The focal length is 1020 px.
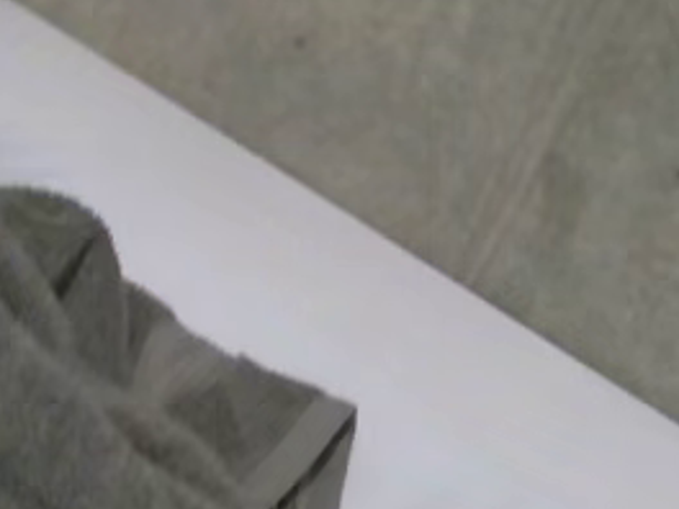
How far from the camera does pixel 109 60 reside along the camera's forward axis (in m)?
0.898

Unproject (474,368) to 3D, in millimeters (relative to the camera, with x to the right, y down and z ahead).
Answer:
(86, 72, 647)

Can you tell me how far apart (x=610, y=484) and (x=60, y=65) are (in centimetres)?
54.3

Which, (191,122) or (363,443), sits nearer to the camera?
(363,443)

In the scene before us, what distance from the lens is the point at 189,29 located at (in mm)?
849

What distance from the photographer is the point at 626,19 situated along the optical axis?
2.159 ft

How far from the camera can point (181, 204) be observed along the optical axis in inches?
27.47

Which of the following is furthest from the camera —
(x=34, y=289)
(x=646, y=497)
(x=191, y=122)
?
(x=191, y=122)

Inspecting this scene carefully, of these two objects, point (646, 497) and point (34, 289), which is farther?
point (646, 497)

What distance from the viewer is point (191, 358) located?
1.498ft

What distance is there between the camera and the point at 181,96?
86.4 cm

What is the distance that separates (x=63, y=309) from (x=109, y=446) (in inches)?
3.72

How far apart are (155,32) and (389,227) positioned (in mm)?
273

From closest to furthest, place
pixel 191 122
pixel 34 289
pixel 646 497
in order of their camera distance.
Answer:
pixel 34 289
pixel 646 497
pixel 191 122

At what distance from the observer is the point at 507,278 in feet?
2.416

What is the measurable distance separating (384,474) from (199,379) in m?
0.124

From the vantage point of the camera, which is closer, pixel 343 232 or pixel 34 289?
pixel 34 289

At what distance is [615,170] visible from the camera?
68.0cm

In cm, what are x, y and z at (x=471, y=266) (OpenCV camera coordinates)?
(9.9, 0.8, 74.9)

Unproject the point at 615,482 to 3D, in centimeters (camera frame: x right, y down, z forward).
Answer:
(16.2, 13.3, 59.2)

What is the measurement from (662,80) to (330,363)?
0.288m

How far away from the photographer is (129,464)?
0.351 meters

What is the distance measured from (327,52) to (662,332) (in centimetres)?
32.7
